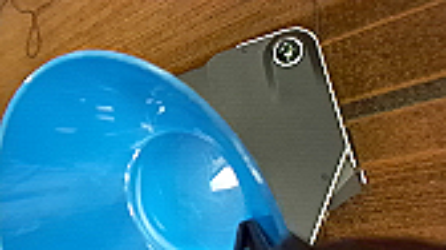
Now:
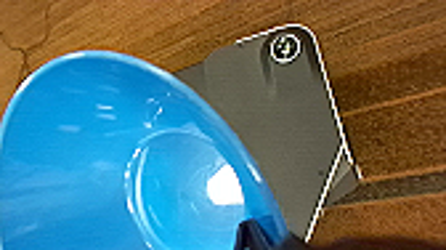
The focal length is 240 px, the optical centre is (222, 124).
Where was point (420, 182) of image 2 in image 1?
[426, 89]
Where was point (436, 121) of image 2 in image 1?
[441, 28]
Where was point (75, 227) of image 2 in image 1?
out of view
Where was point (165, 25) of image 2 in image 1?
out of view
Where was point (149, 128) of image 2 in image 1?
moved
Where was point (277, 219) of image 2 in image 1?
on the gripper
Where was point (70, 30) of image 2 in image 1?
out of view
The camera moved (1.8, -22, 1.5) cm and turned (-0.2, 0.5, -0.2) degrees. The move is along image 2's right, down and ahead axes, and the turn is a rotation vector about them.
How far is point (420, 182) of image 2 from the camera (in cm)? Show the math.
In image 1: (426, 89)
Lens distortion: small
With the camera's turn undone = (426, 89) rotated by (0.2, -0.5, 0.2) degrees = (423, 89)
Disparity in y = 89 - 182 = -93 px
Pixels from centre = 89 - 124 = -35 px
Depth = (focal length * move down - pixels from centre * move ahead) / disparity = (240 * (-22) - (-35) * 1.5) / (-93) = (-5280 - (-52.5)) / (-93) = -5227.5 / (-93) = 56.2 cm
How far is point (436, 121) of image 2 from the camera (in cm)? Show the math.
In image 1: (441, 28)
Lens distortion: small
With the camera's turn undone = (441, 28) rotated by (0.2, -0.5, 0.2) degrees = (438, 29)
Disparity in y = 29 - 121 = -92 px
Pixels from centre = 29 - 124 = -95 px
Depth = (focal length * move down - pixels from centre * move ahead) / disparity = (240 * (-22) - (-95) * 1.5) / (-92) = (-5280 - (-142.5)) / (-92) = -5137.5 / (-92) = 55.8 cm
